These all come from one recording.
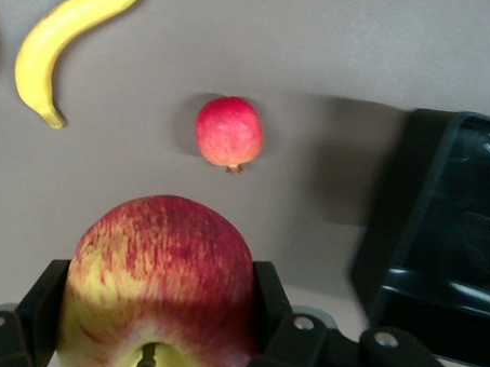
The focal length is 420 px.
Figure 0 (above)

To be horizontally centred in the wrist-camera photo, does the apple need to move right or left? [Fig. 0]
right
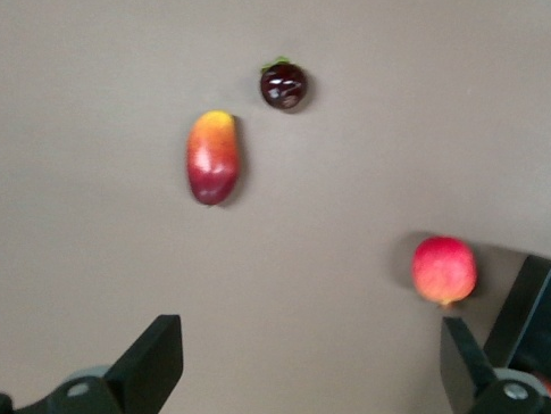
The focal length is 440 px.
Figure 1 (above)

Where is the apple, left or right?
right
